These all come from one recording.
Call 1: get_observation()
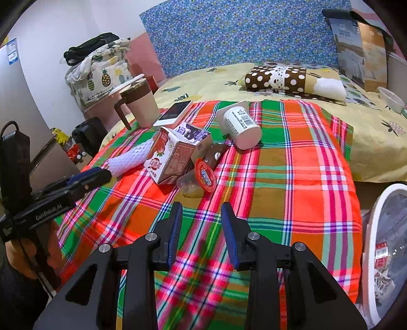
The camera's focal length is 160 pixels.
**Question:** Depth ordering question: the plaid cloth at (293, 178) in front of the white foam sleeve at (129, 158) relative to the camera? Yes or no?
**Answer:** Yes

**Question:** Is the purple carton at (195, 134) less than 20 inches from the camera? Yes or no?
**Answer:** Yes

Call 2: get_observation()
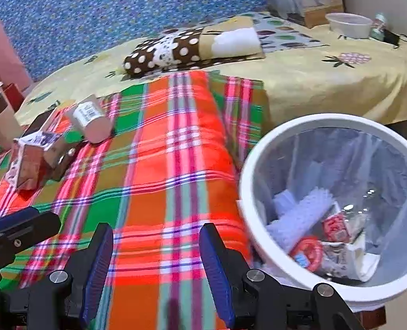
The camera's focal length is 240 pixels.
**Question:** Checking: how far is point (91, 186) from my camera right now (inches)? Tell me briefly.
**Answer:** Roughly 11.2 inches.

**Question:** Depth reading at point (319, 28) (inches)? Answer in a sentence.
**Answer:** It's 36.7 inches away.

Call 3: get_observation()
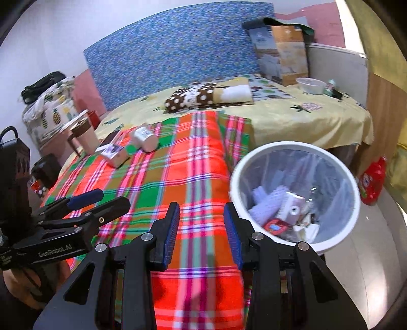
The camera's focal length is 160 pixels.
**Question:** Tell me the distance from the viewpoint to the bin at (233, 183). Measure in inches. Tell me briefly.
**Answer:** 10.0 inches or so.

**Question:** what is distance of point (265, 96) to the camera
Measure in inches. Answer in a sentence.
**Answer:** Point (265, 96) sits about 31.1 inches away.

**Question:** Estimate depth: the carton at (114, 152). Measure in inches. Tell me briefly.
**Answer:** Depth: 14.3 inches.

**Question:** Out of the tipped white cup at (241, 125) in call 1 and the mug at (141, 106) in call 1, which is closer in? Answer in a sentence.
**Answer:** The tipped white cup is nearer the lens.

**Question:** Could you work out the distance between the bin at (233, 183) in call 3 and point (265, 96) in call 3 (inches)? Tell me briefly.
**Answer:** Straight line: 30.6 inches.

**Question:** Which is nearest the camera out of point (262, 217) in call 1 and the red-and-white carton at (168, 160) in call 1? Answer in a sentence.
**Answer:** It's point (262, 217) in call 1.

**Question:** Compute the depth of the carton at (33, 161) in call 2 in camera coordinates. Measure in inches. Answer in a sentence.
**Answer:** The camera is 11.5 inches from the carton at (33, 161) in call 2.

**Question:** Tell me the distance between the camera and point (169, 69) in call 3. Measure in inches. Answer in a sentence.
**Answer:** It's roughly 48.6 inches from the lens.

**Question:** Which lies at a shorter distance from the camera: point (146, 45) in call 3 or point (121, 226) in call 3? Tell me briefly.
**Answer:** Point (121, 226) in call 3.

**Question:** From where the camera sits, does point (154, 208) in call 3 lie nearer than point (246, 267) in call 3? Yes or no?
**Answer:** No

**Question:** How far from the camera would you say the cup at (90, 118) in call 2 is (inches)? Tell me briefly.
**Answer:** Maybe 13.2 inches.

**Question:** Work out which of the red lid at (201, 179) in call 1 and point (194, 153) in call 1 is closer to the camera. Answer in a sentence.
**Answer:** That's the red lid at (201, 179) in call 1.

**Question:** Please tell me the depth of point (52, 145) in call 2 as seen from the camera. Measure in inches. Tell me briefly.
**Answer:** Somewhere near 12.8 inches.

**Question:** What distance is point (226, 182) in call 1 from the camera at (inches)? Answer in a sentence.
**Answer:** I'd say 8.4 inches.

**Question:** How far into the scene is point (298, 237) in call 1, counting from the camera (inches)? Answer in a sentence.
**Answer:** Point (298, 237) in call 1 sits about 5.1 inches away.

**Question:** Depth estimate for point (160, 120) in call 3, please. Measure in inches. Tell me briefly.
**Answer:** About 31.7 inches from the camera.

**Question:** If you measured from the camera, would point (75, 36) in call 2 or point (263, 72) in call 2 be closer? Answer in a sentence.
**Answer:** The nearer one is point (263, 72) in call 2.

